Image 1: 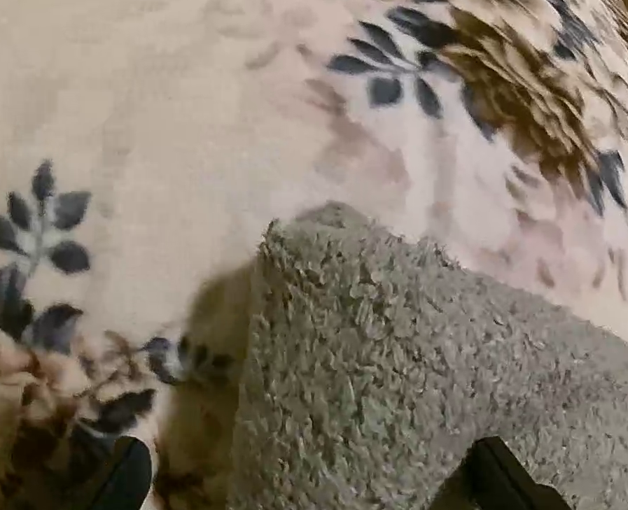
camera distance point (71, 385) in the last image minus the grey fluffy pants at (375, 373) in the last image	7.1 cm.
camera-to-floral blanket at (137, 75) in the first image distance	18.8 cm.
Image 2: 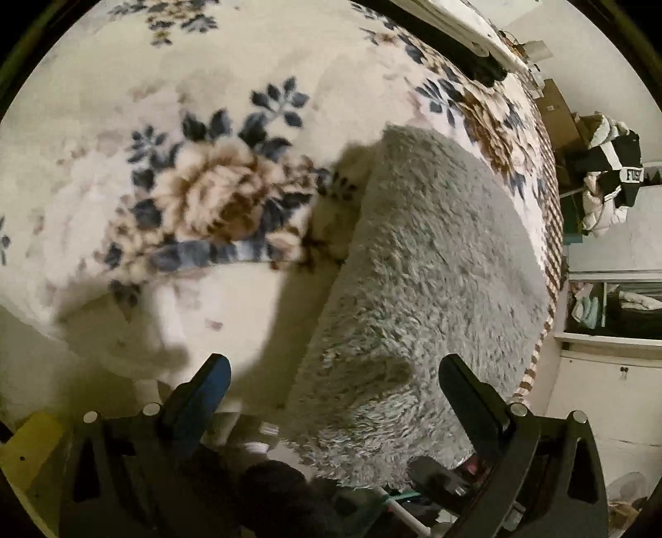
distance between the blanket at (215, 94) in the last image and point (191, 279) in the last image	16.7 cm.
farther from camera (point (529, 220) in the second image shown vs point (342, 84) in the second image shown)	Point (529, 220) in the second image shown.
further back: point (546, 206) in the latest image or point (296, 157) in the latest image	Point (546, 206) in the latest image.
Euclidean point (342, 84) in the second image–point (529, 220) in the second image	39.3 cm.
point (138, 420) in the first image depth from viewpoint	18.3 cm.
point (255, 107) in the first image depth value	20.5 cm.
